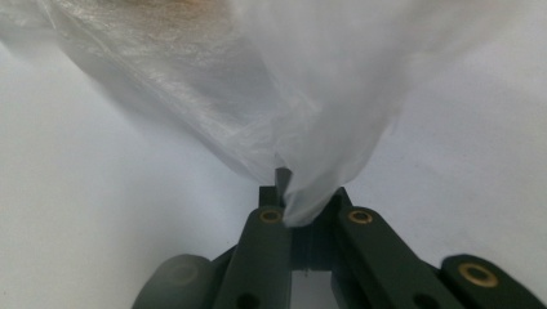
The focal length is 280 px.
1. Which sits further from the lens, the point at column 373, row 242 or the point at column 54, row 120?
the point at column 54, row 120
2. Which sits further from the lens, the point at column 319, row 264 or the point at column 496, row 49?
the point at column 496, row 49
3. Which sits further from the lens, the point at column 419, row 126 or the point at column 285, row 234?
the point at column 419, row 126
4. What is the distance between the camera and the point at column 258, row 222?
around 7 cm
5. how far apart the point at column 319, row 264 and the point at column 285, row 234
around 2 cm
